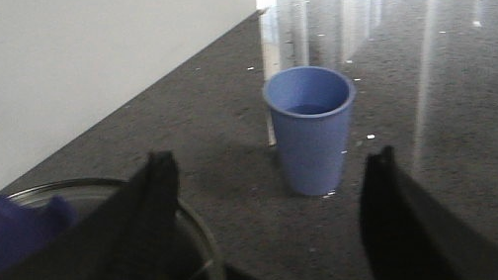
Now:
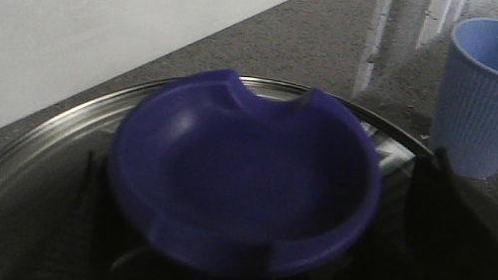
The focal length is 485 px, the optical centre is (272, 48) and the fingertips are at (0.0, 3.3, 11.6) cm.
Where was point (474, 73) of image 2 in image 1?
[282, 119]
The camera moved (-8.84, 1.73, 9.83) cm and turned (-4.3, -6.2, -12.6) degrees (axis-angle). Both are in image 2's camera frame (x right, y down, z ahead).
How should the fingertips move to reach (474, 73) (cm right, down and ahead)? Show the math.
In image 1: (282, 119)
Lens distortion: small
With the camera's turn undone = (282, 119) rotated by (4.3, 6.2, 12.6) degrees = (322, 89)
Parallax in x = 322 - 474 = -152 px
Pixels from centre = 322 - 272 = 50 px
Depth = (focal length * move right - pixels from centre * move ahead) / parallax = (485 * (-8.84) - 50 * 9.83) / (-152) = (-4287.4 - 491.5) / (-152) = -4778.9 / (-152) = 31.4 cm
Right of the camera = (x - centre x) * depth / focal length = (474 - 272) * 31.4 / 485 = 13.1 cm
Down from the camera = (y - centre y) * depth / focal length = (73 - 48) * 31.4 / 485 = 1.6 cm
Offset = (right, down, depth) - fingertips = (13.1, 1.6, 31.4) - (0.0, 3.3, 11.6) = (13.1, -1.7, 19.8) cm
If I closed now, would that point be between the fingertips? no
